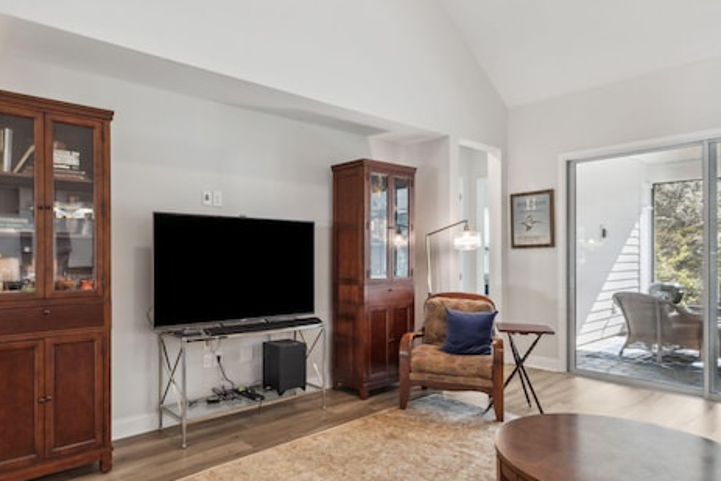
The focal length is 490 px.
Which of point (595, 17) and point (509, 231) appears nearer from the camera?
point (595, 17)

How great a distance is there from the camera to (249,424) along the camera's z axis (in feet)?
11.4

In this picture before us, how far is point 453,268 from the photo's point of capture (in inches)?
199

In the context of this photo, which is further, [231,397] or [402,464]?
[231,397]

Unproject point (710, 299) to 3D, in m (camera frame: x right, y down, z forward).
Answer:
(3.03, 0.53, 4.45)

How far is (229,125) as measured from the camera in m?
3.83

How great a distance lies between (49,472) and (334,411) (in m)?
1.99

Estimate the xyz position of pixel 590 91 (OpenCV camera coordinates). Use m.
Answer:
(2.29, -1.48, 5.14)

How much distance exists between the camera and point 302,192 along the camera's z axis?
14.3 ft

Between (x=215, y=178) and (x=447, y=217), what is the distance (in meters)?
2.36

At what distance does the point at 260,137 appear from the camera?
4.04 metres

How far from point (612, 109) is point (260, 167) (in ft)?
11.4

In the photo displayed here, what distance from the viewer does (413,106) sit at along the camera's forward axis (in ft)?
14.7

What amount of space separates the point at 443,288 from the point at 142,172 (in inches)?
118

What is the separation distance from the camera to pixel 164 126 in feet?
11.3

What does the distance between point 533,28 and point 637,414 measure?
3.51m

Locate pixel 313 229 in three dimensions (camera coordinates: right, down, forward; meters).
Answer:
(-0.41, -0.09, 4.14)

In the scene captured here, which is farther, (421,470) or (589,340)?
(589,340)

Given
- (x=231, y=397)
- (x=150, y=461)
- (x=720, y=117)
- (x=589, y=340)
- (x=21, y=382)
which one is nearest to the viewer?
(x=21, y=382)

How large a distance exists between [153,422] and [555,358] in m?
4.05

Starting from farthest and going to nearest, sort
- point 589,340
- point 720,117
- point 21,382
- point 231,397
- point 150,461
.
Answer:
point 589,340, point 720,117, point 231,397, point 150,461, point 21,382

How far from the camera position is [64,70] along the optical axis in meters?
3.01

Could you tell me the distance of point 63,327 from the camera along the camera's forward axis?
2.54 metres
